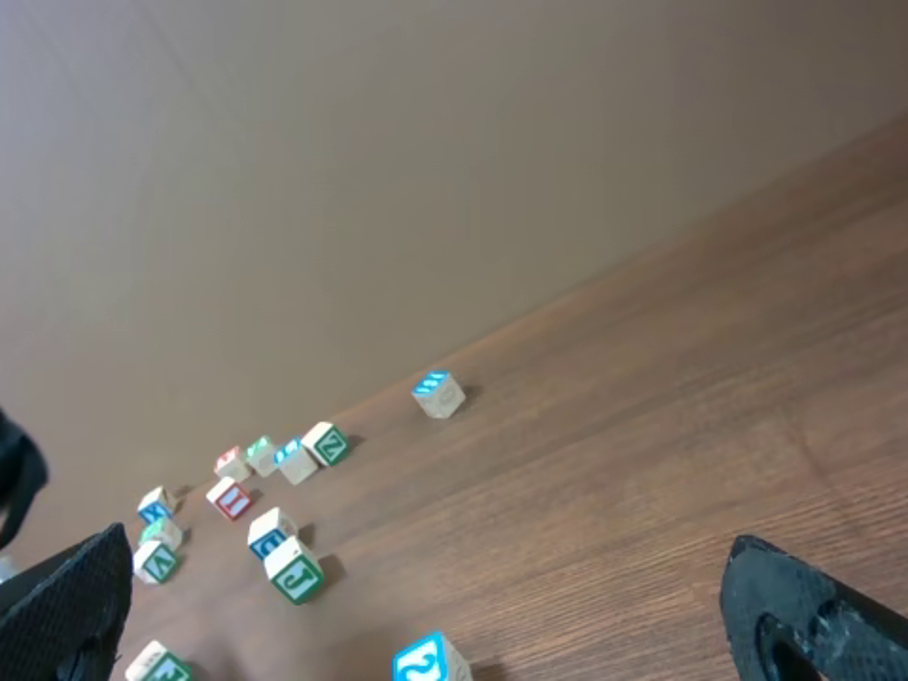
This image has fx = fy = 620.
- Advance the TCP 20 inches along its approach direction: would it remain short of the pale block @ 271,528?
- no
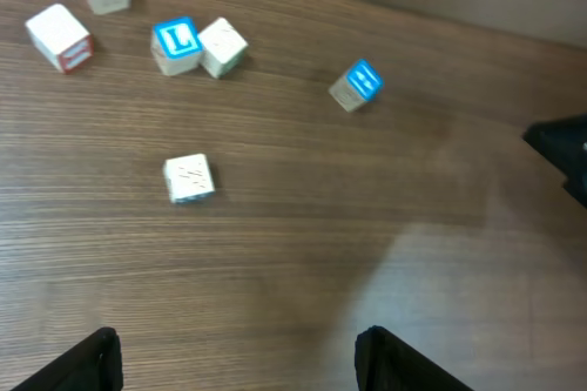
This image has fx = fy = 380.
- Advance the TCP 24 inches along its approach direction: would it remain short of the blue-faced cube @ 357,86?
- no
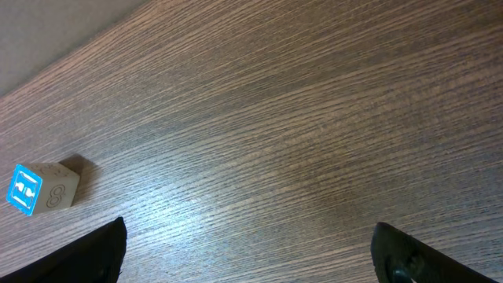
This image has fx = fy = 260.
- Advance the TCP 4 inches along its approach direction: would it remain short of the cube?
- no
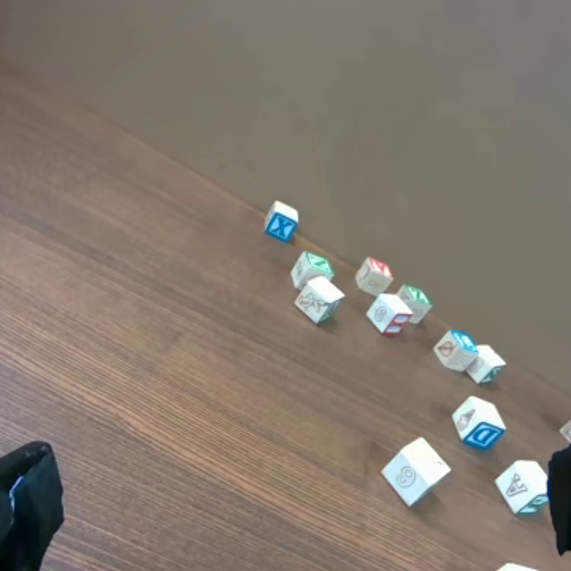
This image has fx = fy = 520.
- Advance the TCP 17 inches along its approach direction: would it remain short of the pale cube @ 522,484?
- no
